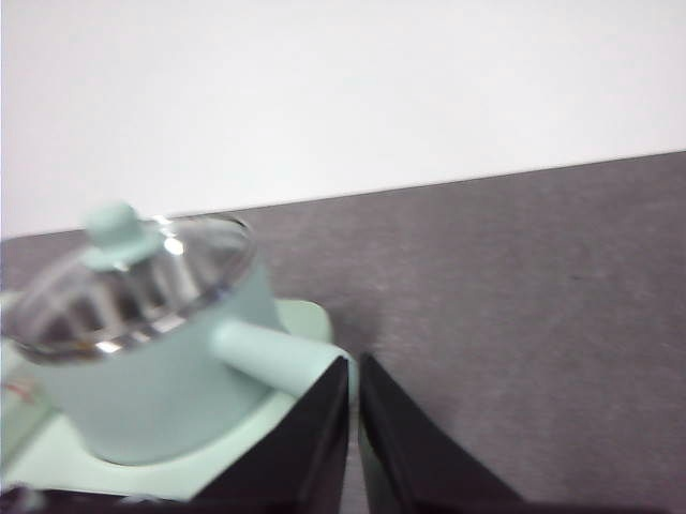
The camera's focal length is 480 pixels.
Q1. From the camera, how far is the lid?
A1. approximately 297 millimeters

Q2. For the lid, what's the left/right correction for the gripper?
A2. 142 millimeters to the left

